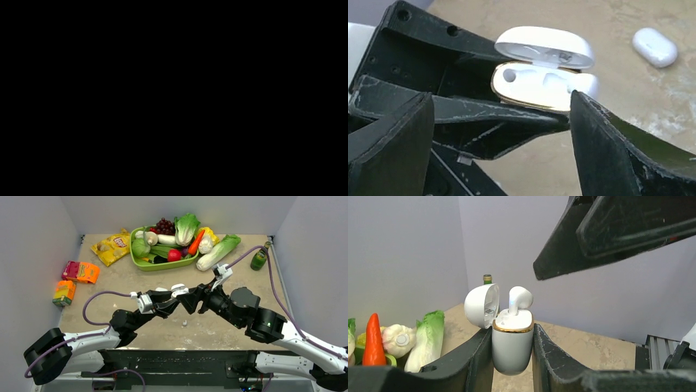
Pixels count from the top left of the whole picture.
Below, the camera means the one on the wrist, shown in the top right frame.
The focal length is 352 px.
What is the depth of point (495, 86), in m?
0.191
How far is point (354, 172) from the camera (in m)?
0.071
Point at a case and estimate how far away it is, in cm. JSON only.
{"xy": [543, 85], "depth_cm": 18.2}
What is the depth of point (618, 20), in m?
0.551
